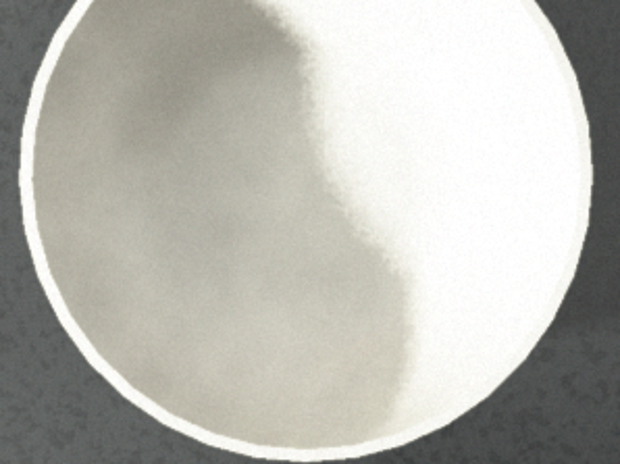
> Next: depth of the spot at pixel 111,433 minus depth of the spot at pixel 548,284.
Approx. 44 mm
> What's the distance from my viewpoint to the bowl seen at 306,173?
Approx. 311 mm
> Would you say the spot at pixel 194,277 lies more than 200 mm from where the camera is? True or false?
True
> Give me the range from the camera to the spot at pixel 460,308.
Approx. 296 mm
> Estimate the camera's range to the spot at pixel 325,200.
Approx. 310 mm
> Give me the depth of the spot at pixel 1,71.
Approx. 320 mm
> Please report the distance between the lens and the spot at pixel 127,458.
Approx. 316 mm
